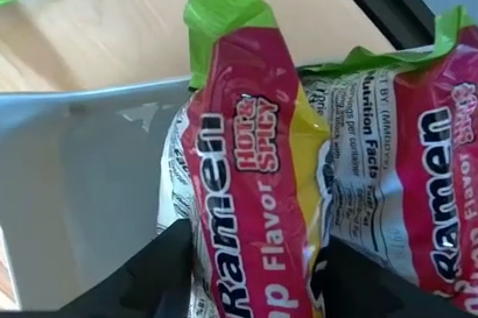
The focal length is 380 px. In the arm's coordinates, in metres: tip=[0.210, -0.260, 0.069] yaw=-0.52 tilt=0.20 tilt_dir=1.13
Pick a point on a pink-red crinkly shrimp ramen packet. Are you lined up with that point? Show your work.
Pink-red crinkly shrimp ramen packet: pixel (251, 193)
Going straight down, the gripper lands at: (246, 239)
Error right in the image ≈ -0.002 m
Error up in the image ≈ 0.020 m
Image right, in the arm's axes = (cos(yaw), sin(yaw)) = (cos(-0.52), sin(-0.52)) = (0.868, -0.497)
Image up, in the arm's axes = (-sin(yaw), cos(yaw)) = (0.497, 0.868)
Move = error right · image right + error up · image up = -0.002 · (0.868, -0.497) + 0.020 · (0.497, 0.868) = (0.008, 0.018) m
New position = tip + move = (0.210, -0.260) + (0.008, 0.018) = (0.218, -0.242) m
Distance to move = √(0.008² + 0.018²) = 0.01970 m
Lined up (within 0.02 m)? 0.01970 < 0.02, so yes
